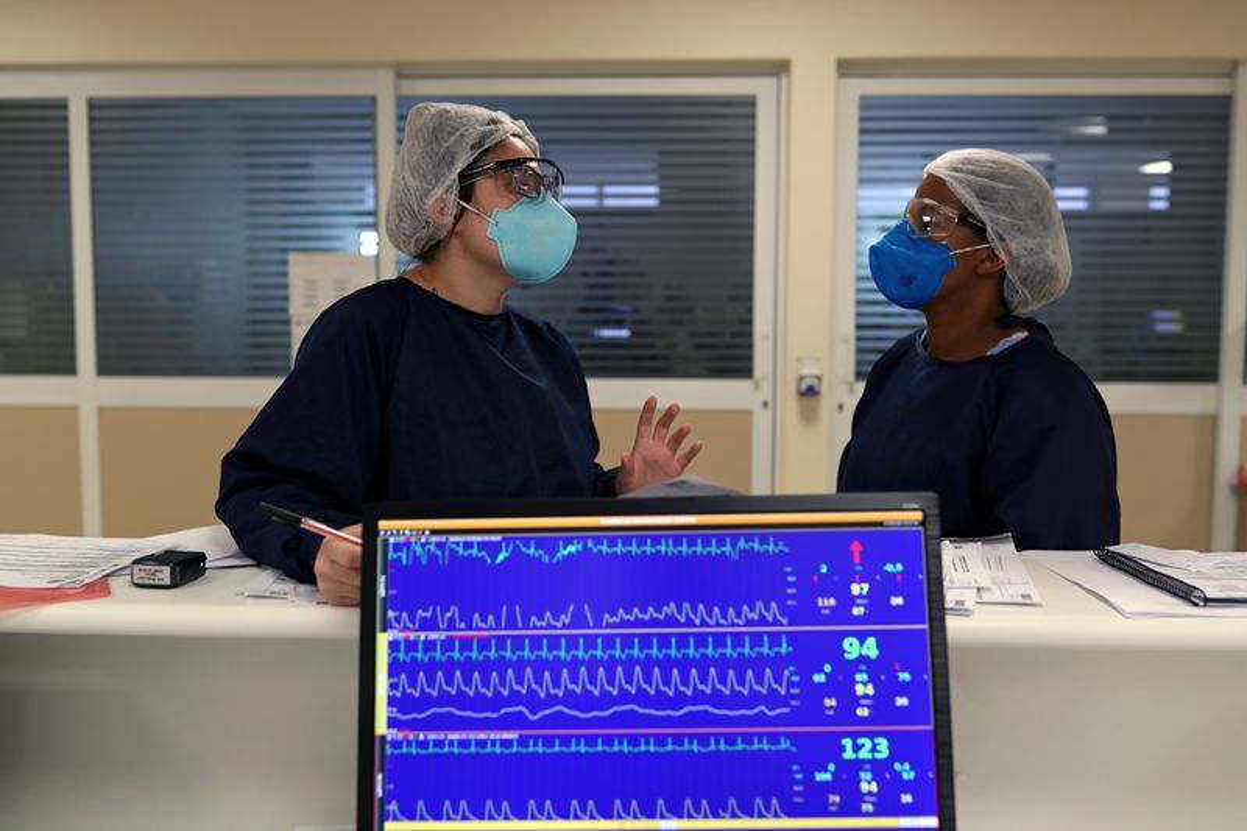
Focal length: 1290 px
[INFO] nearer of the healthcare worker in white hairnet at [437, 365] and the black electronic device: The black electronic device.
[INFO] nearest pick (the monitor screen, point [1098, 669]): The monitor screen.
[INFO] closer to camera (point [243, 685] vs point [917, 691]): Point [917, 691].
[INFO] the black electronic device at [167, 569] / the healthcare worker in white hairnet at [437, 365] distance: 0.52 metres.
